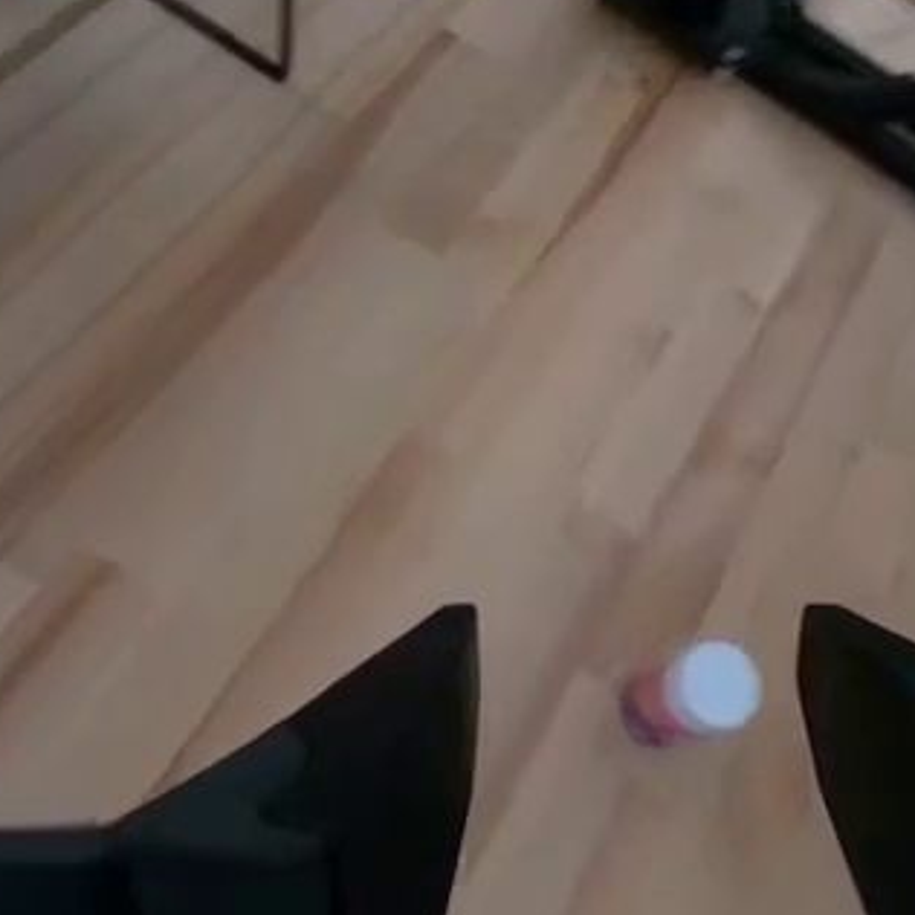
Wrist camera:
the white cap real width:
4 cm.
